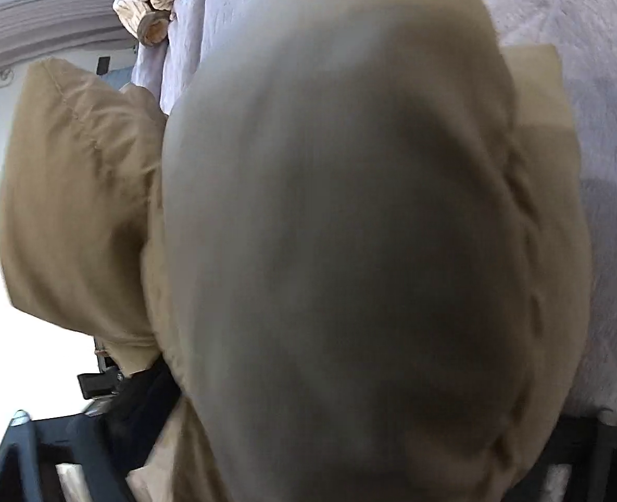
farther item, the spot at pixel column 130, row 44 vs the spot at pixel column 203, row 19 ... spot at pixel column 130, row 44
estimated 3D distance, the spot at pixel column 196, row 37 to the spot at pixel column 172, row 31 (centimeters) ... 34.9
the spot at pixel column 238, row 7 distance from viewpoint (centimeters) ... 25.6
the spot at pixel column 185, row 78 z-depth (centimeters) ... 50.2
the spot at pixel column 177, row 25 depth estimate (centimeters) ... 55.8
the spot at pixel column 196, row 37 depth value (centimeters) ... 41.1
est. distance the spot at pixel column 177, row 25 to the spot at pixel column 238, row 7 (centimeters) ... 45.8
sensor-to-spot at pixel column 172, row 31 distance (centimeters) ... 62.9
